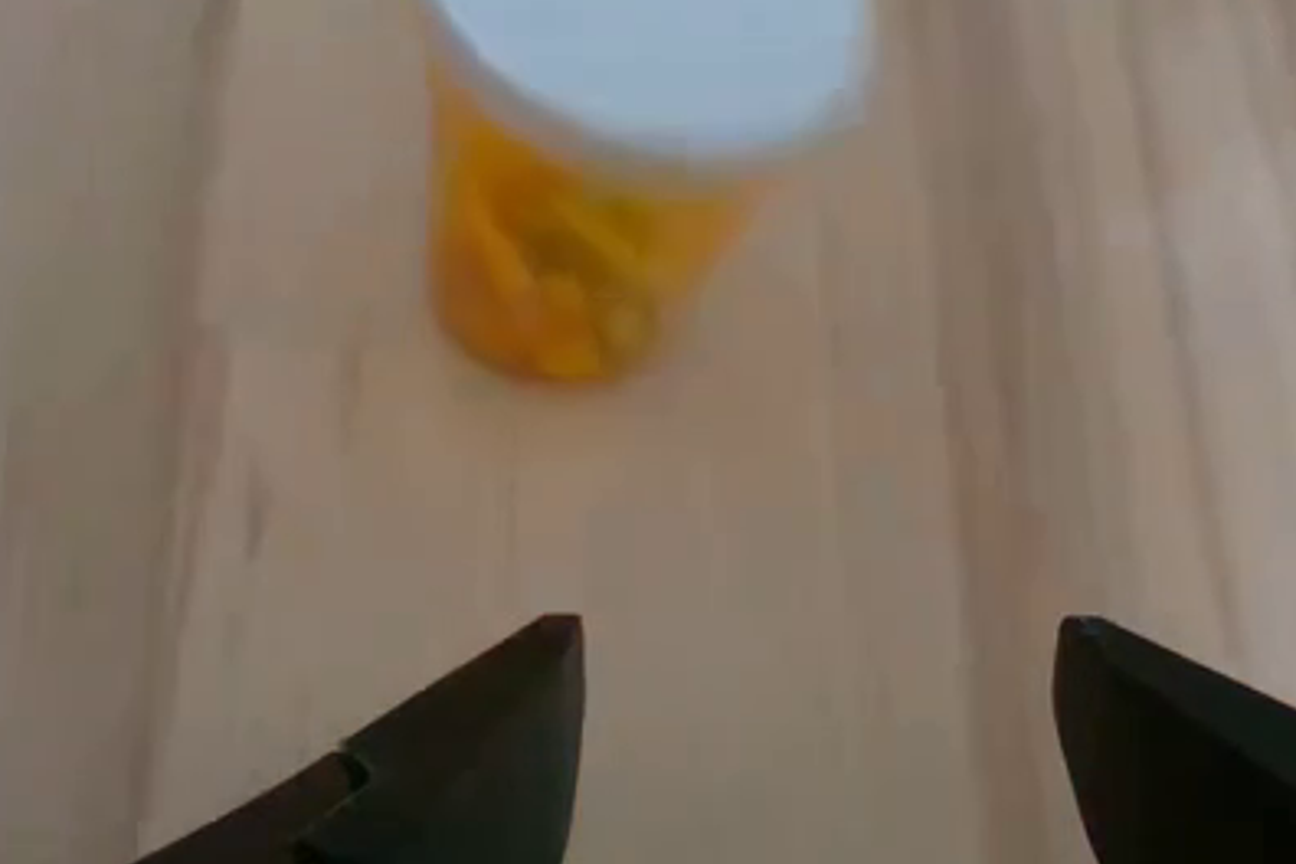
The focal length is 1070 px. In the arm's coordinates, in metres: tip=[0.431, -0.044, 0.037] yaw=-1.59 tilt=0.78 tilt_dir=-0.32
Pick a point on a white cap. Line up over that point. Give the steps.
White cap: pixel (649, 8)
Going straight down, the gripper lands at: (722, 718)
Offset right in the picture: about -0.027 m
Offset up in the picture: about 0.054 m
Picture right, in the arm's axes = (cos(yaw), sin(yaw)) = (cos(-1.59), sin(-1.59)) = (-0.019, -1.000)
Picture up, in the arm's axes = (-sin(yaw), cos(yaw)) = (1.000, -0.019)
Move = offset right * picture right + offset up * picture up = -0.027 * (-0.019, -1.000) + 0.054 * (1.000, -0.019) = (0.055, 0.026) m
Goal = tip + move = (0.431, -0.044) + (0.055, 0.026) = (0.486, -0.018) m
Distance to move = sqrt(0.055^2 + 0.026^2) = 0.061 m
Lined up before moving (within 0.02 m)? 0.061 >= 0.02, so no
